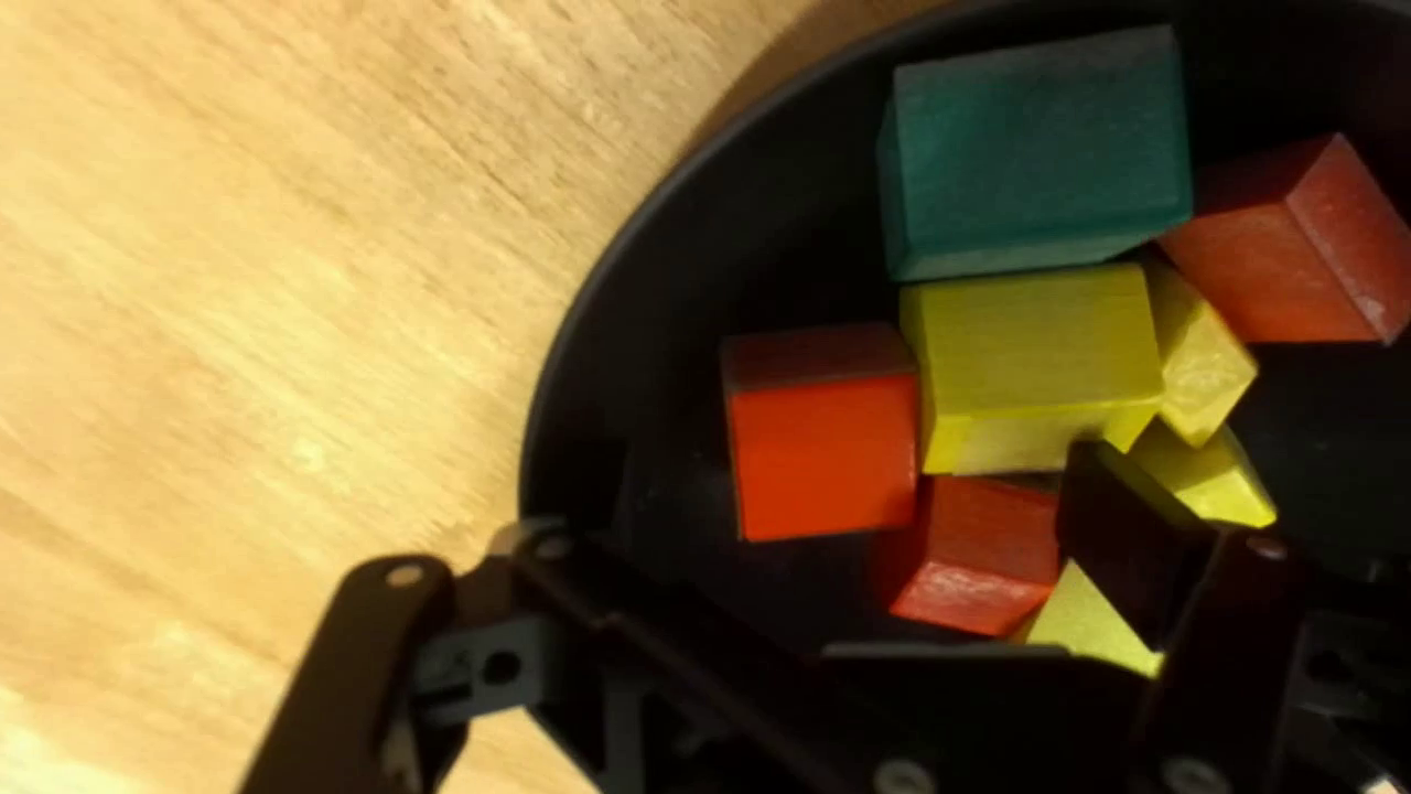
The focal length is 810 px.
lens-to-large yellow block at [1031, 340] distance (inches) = 6
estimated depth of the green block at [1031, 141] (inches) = 5
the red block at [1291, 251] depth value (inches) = 5
